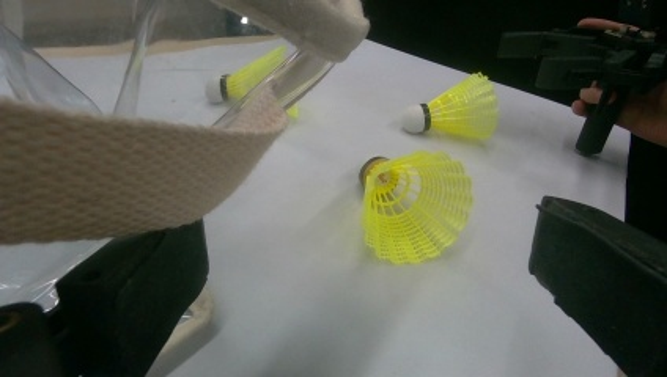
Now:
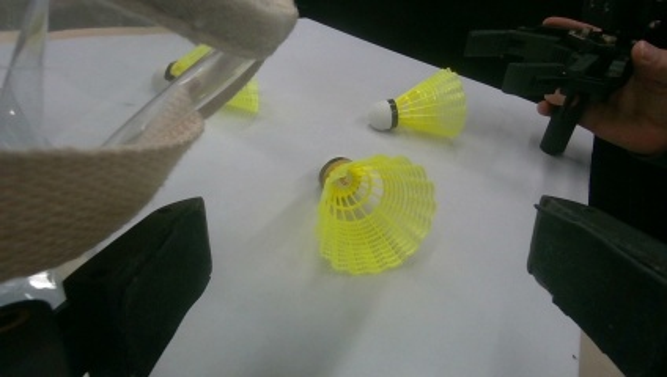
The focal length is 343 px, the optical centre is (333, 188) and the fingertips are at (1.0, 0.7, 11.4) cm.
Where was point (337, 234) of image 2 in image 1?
[379, 227]
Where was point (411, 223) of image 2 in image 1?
[448, 217]
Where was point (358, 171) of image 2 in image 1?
[396, 169]
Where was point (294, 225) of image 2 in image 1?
[338, 218]
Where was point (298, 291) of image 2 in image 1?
[344, 277]
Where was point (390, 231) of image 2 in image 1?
[429, 225]
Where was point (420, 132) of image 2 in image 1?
[452, 135]
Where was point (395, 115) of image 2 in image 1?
[428, 118]
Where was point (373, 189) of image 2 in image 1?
[411, 185]
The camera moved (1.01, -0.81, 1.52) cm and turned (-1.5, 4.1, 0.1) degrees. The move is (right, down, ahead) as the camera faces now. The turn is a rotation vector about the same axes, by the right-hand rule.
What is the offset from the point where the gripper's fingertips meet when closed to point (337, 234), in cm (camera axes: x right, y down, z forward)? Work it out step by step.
Match in image 1: (379, 227)
Lens distortion: small
Corrected for the turn = (379, 227) rotated by (1.5, -4.1, -0.1) degrees = (354, 218)
Parallax in x = 354 − 337 = 17 px
Pixels from centre = 354 − 333 = 21 px
Depth = (focal length × move right − pixels from centre × move ahead) / parallax = (343 × 1.01 − 21 × 1.52) / 17 = (346.43 − 31.92) / 17 = 314.51 / 17 = 18.5 cm
Right of the camera = (x − centre x) × depth / focal length = (337 − 333) × 18.5 / 343 = 0.2 cm
Down from the camera = (y − centre y) × depth / focal length = (234 − 188) × 18.5 / 343 = 2.5 cm
Offset = (right, down, depth) − fingertips = (0.2, 2.5, 18.5) − (1.0, 0.7, 11.4) = (-0.8, 1.8, 7.1) cm
Would closing now pinch that exact spot? no
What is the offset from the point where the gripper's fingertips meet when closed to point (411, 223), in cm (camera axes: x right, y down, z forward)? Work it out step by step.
Match in image 1: (448, 217)
Lens distortion: small
Corrected for the turn = (448, 217) rotated by (1.5, -4.1, -0.1) degrees = (421, 207)
Parallax in y = 207 − 223 = -16 px
Pixels from centre = 207 − 188 = 19 px
Depth = (focal length × move down − pixels from centre × move ahead) / parallax = (343 × (-0.81) − 19 × 1.52) / (-16) = (-277.83 − 28.88) / (-16) = -306.71 / (-16) = 19.2 cm
Right of the camera = (x − centre x) × depth / focal length = (411 − 333) × 19.2 / 343 = 4.4 cm
Down from the camera = (y − centre y) × depth / focal length = (223 − 188) × 19.2 / 343 = 2.0 cm
Offset = (right, down, depth) − fingertips = (4.4, 2.0, 19.2) − (1.0, 0.7, 11.4) = (3.4, 1.3, 7.8) cm
Would closing now pinch that exact spot? no
